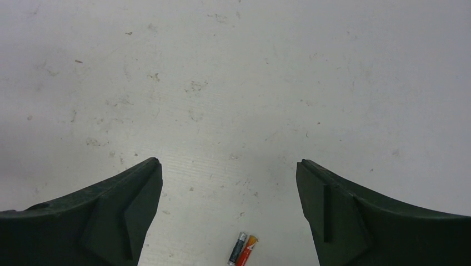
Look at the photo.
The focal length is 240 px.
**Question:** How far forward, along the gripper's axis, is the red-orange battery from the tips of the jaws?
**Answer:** 0.5 inches

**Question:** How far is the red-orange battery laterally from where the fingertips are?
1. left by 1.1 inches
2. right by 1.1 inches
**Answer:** 2

